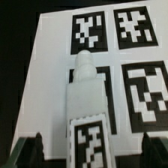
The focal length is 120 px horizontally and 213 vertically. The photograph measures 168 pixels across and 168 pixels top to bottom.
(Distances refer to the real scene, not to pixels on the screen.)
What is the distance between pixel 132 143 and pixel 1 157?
0.12 meters

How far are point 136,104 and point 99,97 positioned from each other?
5.0 cm

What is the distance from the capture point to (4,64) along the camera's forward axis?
15.4 cm

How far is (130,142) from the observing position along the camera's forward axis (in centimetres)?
10.5

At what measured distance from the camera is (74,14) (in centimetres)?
18.0

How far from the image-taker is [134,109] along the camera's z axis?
4.56 inches

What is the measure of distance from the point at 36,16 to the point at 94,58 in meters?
0.11

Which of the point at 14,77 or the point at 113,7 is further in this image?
the point at 113,7

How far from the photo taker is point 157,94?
0.12m

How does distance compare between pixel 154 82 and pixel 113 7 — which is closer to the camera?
pixel 154 82

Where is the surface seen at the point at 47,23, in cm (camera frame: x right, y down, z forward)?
(-5.6, -5.0, 17.8)

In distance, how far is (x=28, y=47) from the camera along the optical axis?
16.2cm

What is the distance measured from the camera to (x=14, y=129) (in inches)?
4.69

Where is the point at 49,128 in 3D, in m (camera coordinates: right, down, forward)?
(-0.034, 0.025, 0.116)

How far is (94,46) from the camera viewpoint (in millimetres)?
152

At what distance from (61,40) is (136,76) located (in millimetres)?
98

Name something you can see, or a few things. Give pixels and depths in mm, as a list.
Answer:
- marker board (52, 75): 140 mm
- white oblong leg (88, 105): 87 mm

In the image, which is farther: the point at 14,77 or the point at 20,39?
the point at 20,39
